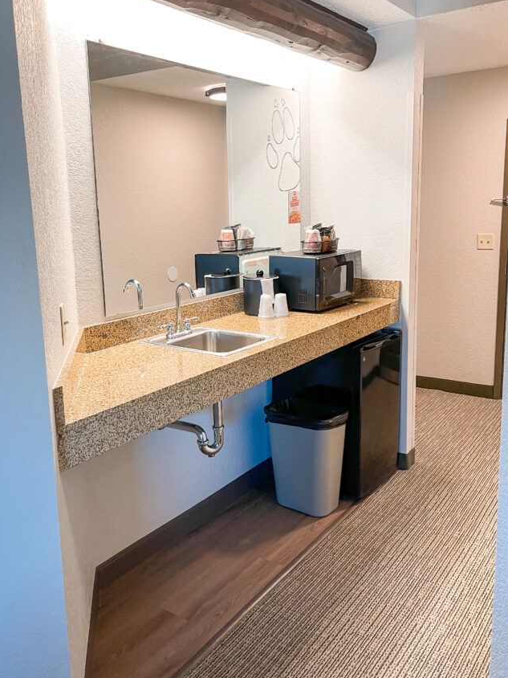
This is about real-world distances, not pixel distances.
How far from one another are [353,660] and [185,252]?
1719 mm

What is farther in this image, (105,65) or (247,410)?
(247,410)

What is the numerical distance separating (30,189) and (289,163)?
2138 mm

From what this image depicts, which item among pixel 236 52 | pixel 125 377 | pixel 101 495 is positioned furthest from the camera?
pixel 236 52

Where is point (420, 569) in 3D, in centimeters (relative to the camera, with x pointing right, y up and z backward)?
(67, -93, -240)

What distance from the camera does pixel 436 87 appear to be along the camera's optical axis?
4078 millimetres

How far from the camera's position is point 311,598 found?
7.31 feet

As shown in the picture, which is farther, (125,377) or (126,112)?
(126,112)

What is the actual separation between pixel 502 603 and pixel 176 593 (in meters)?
1.33

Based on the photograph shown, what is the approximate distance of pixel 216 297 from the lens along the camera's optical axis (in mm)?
2803

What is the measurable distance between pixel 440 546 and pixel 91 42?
2467mm

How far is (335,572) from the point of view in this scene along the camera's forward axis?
93.7 inches

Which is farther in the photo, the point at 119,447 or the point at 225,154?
the point at 225,154

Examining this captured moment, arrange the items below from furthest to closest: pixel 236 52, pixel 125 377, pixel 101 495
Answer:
pixel 236 52
pixel 101 495
pixel 125 377

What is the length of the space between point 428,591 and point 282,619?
581 mm

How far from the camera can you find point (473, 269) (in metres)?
4.19

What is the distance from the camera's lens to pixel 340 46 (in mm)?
2687

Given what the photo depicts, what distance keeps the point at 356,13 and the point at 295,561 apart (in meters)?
2.48

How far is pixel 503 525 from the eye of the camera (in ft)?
4.24

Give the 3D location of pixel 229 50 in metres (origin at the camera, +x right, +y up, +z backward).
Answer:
(-0.12, 1.38, -2.73)

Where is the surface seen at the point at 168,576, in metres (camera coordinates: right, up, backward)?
(-0.34, -0.95, -2.37)

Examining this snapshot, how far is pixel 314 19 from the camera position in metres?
2.47

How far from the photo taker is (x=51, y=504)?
1.33 m
